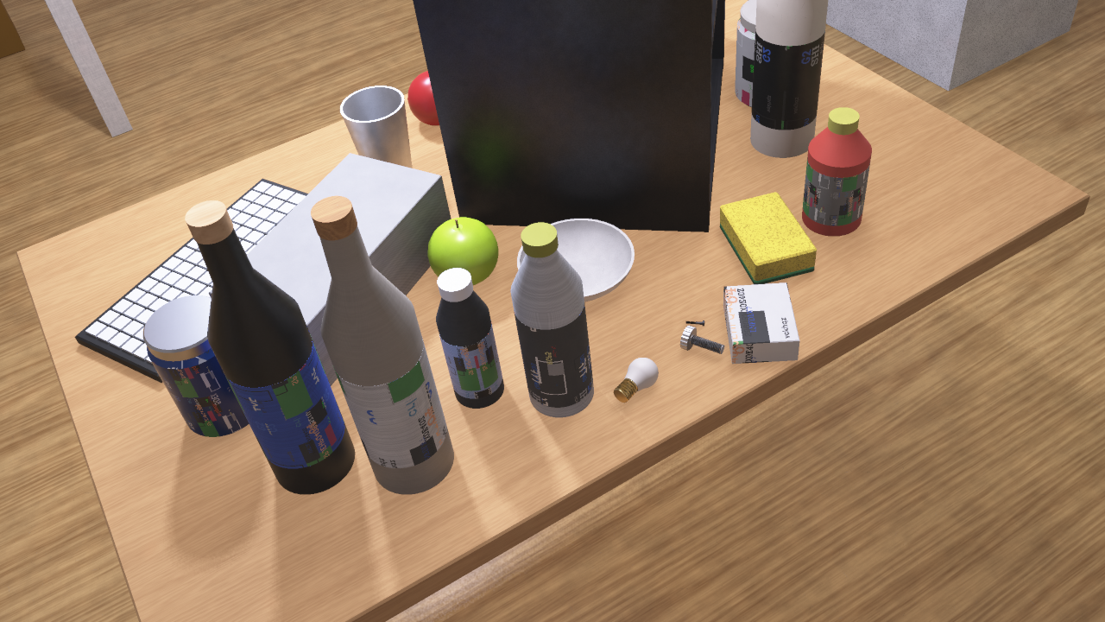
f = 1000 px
A straight line from the bulb near [637, 378] to the sponge near [767, 238] would be 0.228m long.
The spot at [558, 386] has a depth from the camera of 0.920m.
When the bulb near [637, 378] and the cup near [380, 132] are compared by camera distance, the farther is the cup.
Seen from the camera, of the spot at [285, 28] and the sponge near [767, 238] the further one is the spot at [285, 28].
